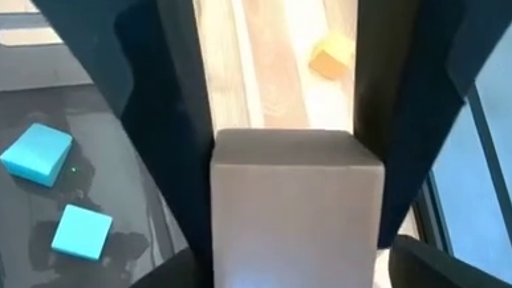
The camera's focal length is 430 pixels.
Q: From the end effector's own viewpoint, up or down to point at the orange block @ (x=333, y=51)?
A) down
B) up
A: B
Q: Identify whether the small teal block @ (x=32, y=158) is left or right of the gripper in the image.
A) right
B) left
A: B
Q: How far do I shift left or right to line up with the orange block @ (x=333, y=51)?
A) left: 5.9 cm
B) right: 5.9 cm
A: B
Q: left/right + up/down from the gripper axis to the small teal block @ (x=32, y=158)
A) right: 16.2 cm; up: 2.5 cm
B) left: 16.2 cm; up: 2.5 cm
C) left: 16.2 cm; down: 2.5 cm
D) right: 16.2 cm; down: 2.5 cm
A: C
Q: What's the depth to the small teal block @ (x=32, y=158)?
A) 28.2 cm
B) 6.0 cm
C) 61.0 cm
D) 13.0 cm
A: A
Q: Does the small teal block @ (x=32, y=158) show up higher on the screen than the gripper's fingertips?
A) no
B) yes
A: B
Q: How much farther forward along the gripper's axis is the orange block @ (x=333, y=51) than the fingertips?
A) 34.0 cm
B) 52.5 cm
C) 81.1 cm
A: A
